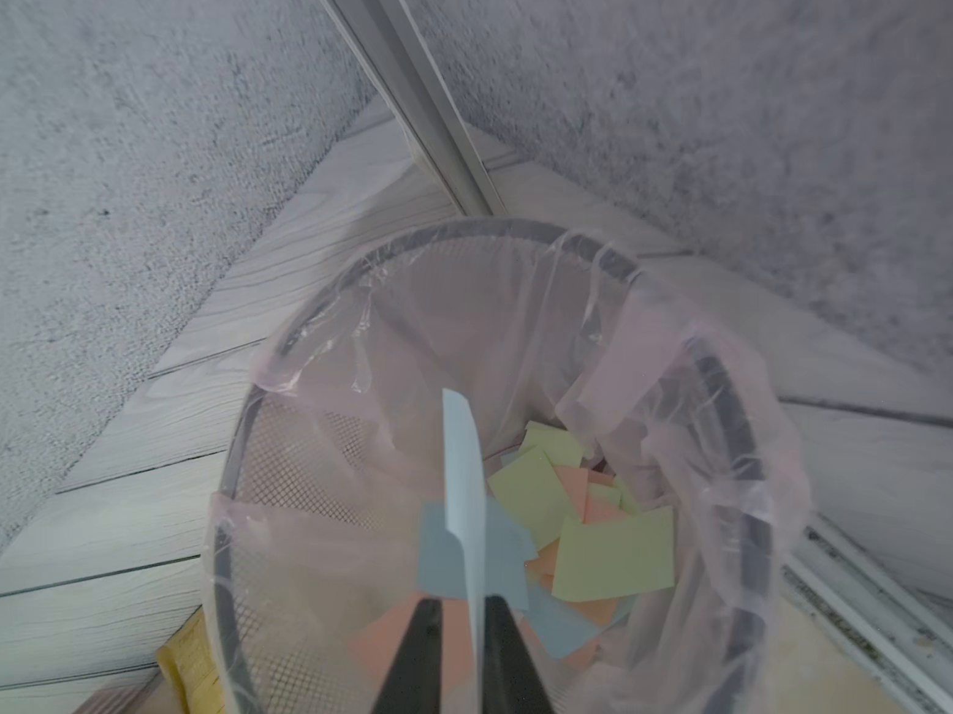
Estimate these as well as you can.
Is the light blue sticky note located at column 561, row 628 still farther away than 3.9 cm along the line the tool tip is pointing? Yes.
